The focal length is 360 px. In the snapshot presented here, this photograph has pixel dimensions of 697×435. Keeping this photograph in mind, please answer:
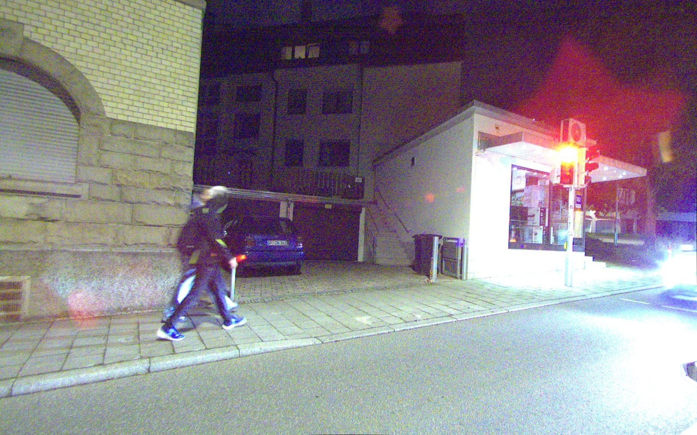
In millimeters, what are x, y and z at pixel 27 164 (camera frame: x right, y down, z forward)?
(-4386, -726, 4847)

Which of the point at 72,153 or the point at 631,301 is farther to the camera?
the point at 631,301

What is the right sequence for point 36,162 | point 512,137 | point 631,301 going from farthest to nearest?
1. point 512,137
2. point 631,301
3. point 36,162

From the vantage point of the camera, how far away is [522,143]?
8461 mm

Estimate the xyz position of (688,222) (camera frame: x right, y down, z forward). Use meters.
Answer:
(45.56, 0.28, 48.24)

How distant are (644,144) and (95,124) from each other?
59.6 ft

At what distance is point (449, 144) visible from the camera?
32.8 feet

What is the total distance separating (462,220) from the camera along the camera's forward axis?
912 cm

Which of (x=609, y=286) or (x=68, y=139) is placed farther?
(x=609, y=286)

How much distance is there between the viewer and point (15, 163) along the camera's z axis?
476 cm

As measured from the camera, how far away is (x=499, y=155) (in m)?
9.54

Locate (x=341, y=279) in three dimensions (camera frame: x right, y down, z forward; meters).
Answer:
(-0.21, 1.29, 8.07)

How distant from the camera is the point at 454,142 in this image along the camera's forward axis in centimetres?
970

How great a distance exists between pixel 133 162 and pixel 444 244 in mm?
7273

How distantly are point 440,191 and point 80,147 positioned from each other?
8356 mm

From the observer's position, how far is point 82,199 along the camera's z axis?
16.3 ft

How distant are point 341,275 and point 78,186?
17.6 feet

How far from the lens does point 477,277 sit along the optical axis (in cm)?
886

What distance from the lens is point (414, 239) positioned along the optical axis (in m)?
10.0

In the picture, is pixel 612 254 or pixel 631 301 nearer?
pixel 631 301

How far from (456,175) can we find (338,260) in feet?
16.7

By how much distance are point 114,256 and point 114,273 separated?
0.76 ft

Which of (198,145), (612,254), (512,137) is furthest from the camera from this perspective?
(198,145)
